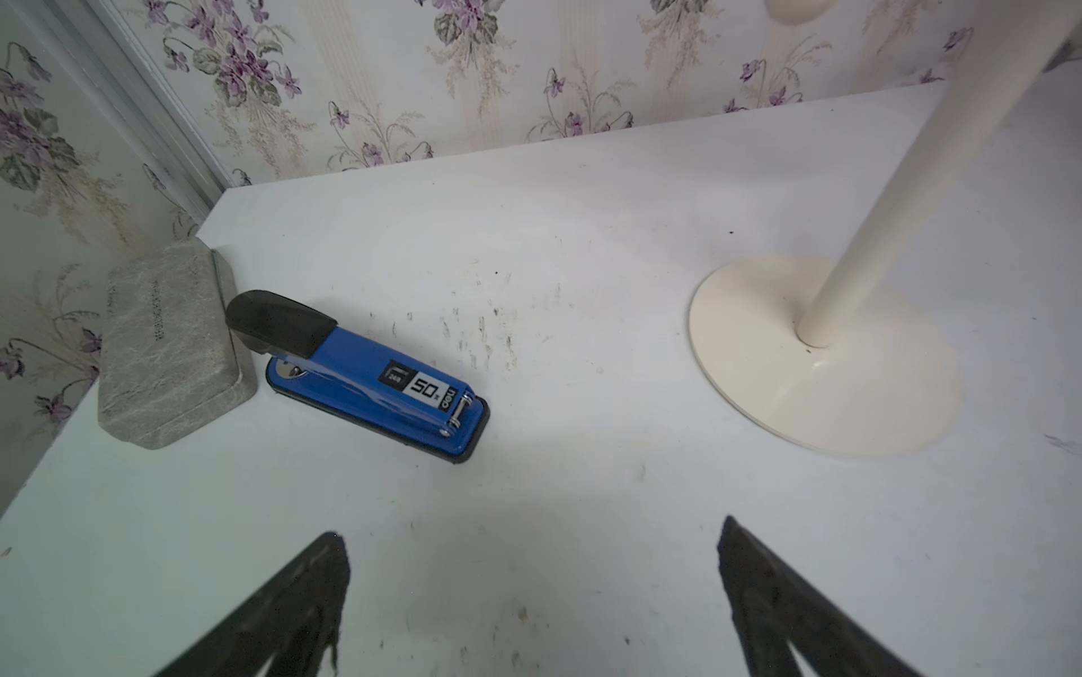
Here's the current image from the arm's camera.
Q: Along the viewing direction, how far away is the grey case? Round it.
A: 24 cm
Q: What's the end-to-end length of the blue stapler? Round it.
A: 15 cm
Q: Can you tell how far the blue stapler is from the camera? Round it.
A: 19 cm
